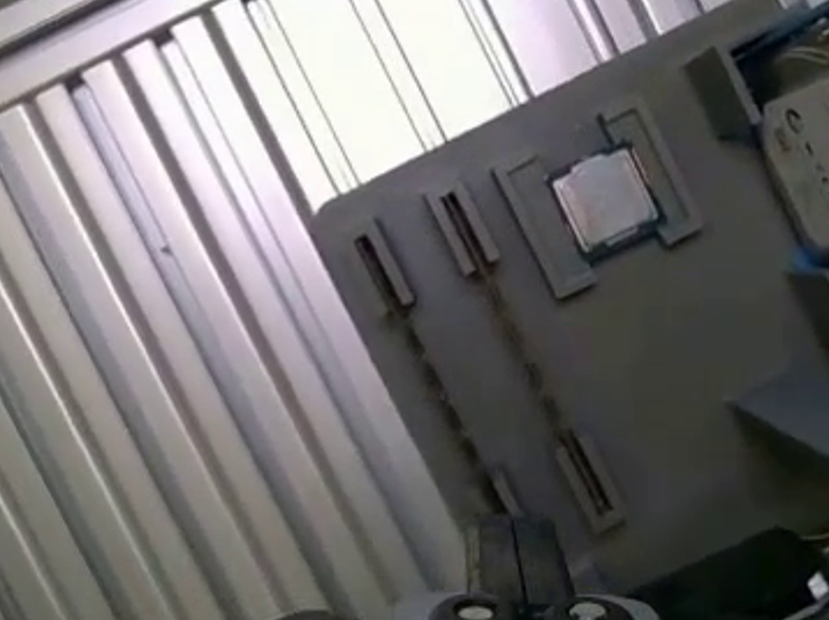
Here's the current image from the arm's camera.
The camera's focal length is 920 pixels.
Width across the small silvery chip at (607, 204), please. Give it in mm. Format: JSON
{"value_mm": 32}
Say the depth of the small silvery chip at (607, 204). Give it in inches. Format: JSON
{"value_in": 13.8}
